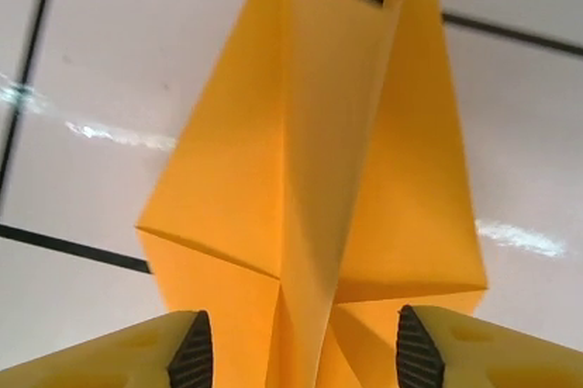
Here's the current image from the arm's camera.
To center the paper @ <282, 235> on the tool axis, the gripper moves 5 mm to the left and 34 mm down.
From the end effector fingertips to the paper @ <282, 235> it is 81 mm.
